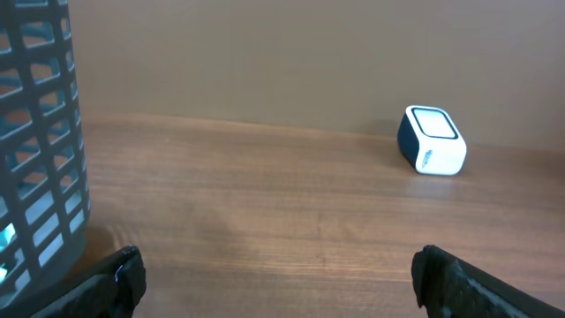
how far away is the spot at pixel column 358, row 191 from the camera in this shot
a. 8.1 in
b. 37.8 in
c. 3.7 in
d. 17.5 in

d.

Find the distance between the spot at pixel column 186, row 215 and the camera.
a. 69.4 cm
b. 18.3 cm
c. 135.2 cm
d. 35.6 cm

d.

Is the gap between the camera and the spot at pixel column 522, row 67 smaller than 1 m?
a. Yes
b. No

a.

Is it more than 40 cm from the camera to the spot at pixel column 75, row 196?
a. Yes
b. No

b.

